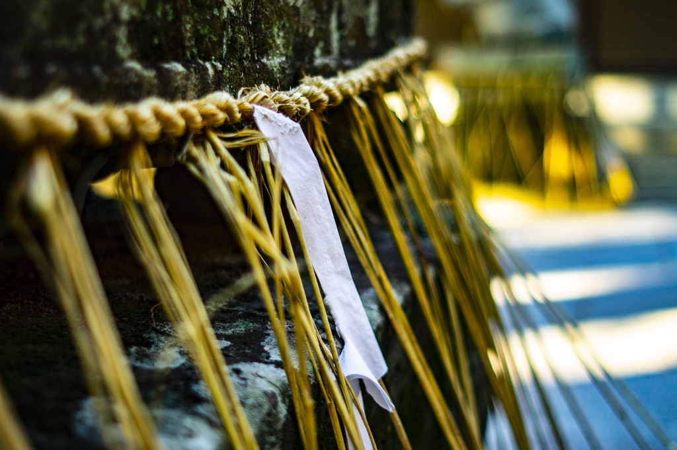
camera to the white paper streamer distance pls
No need to be exact.
Answer:
Roughly 18 inches.
